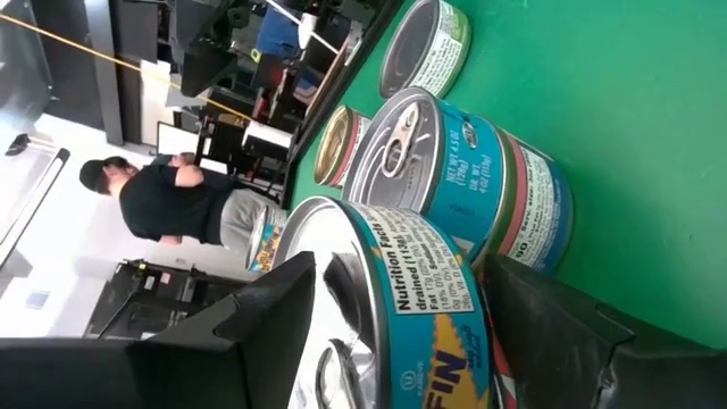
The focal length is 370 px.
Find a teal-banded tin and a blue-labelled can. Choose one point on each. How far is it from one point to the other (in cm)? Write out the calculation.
Teal-banded tin: pixel (427, 50), depth: about 26.5 cm
Blue-labelled can: pixel (435, 165), depth: about 12.6 cm
Gap in the image plane: about 10.1 cm
Depth gap = 26.5 - 12.6 = 13.9 cm
Distance = sqrt(gap in the image plane^2 + depth gap^2) = sqrt(10.1^2 + 13.9^2) = 17.2 cm
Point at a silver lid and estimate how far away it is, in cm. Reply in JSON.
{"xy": [398, 160], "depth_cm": 15.2}
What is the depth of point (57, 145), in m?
3.344
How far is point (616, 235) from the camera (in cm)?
13.8
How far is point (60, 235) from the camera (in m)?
3.225
